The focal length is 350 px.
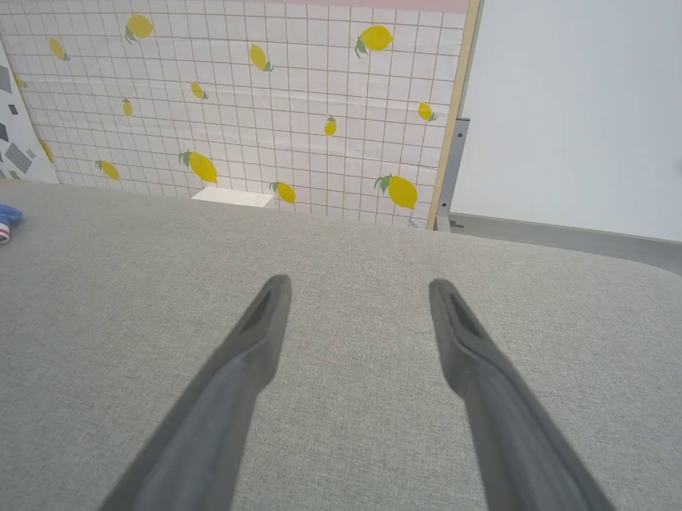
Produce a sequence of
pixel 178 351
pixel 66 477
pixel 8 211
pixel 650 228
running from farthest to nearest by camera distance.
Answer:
pixel 650 228 > pixel 8 211 > pixel 178 351 > pixel 66 477

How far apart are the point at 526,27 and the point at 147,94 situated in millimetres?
904

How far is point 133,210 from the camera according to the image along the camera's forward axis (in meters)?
0.450

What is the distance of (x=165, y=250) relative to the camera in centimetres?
36.5

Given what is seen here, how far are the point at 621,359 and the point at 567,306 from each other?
0.204 ft

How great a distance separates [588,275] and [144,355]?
16.87 inches

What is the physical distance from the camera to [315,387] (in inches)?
9.41

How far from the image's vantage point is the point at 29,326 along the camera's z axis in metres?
0.274

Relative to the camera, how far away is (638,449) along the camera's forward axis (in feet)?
0.714

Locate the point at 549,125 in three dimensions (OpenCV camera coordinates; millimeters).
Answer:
(474, -297, 784)

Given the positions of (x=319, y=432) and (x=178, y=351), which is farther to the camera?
(x=178, y=351)

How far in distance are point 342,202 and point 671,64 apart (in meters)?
0.767

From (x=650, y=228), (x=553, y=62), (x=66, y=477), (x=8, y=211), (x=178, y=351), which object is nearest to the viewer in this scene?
(x=66, y=477)

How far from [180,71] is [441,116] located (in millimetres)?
637

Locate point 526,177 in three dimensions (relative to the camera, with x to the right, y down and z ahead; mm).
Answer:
(461, -194, 865)

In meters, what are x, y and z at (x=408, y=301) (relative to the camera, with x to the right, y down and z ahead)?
(0.061, 0.041, 0.315)

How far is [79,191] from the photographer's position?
50.6cm

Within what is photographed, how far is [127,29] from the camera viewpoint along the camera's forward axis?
822 millimetres

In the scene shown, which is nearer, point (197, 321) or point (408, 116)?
point (197, 321)

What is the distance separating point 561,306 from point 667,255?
957mm

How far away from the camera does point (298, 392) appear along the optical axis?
235mm

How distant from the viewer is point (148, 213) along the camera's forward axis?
440mm

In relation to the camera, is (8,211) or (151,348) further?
(8,211)
